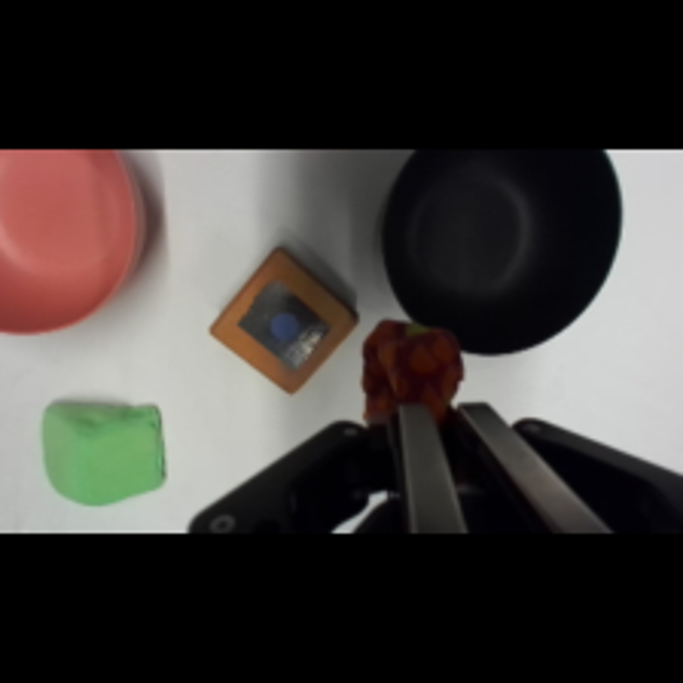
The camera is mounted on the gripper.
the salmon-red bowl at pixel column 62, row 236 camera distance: 11.9 inches
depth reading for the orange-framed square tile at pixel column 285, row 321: 11.6 inches
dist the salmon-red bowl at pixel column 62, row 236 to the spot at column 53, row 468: 8.0 inches
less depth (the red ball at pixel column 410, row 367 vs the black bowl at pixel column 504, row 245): The red ball
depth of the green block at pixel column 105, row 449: 12.4 inches
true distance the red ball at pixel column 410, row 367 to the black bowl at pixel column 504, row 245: 9.8 inches
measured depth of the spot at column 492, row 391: 14.3 inches
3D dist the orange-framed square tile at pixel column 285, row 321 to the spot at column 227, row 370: 3.4 inches
